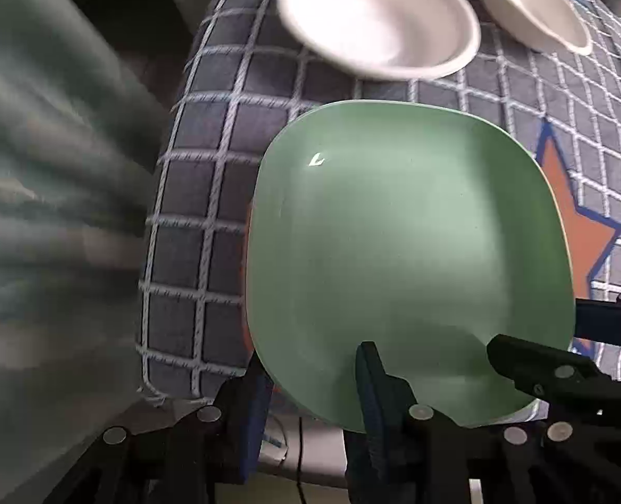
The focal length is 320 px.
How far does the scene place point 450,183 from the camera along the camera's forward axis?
15.5 cm

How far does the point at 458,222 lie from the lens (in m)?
0.150

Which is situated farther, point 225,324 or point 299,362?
point 225,324

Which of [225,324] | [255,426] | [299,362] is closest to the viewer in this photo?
[255,426]

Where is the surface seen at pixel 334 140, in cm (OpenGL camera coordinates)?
(1.2, 5.6, -15.4)

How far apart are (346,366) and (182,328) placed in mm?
125

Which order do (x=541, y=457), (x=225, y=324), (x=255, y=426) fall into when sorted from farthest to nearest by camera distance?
(x=225, y=324)
(x=255, y=426)
(x=541, y=457)

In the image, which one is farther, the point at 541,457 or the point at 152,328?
the point at 152,328

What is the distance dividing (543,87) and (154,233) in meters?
0.355

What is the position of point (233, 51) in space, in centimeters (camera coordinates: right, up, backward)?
(-6.0, 15.4, -20.7)

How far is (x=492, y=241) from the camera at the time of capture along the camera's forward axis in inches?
5.84

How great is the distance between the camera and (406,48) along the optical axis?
20.4cm

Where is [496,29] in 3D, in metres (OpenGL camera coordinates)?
(0.178, 0.220, -0.218)

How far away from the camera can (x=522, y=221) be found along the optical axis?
0.141m

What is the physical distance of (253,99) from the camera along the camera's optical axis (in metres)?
0.205

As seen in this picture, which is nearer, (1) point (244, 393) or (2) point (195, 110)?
(1) point (244, 393)

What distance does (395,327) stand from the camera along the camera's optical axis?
135 millimetres

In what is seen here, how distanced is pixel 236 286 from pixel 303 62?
6.57 inches

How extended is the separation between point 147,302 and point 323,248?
0.453 feet

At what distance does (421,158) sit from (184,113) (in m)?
0.164

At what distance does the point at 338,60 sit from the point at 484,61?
147 millimetres

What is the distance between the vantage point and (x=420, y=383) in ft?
0.412

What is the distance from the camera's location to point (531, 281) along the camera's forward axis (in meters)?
0.135
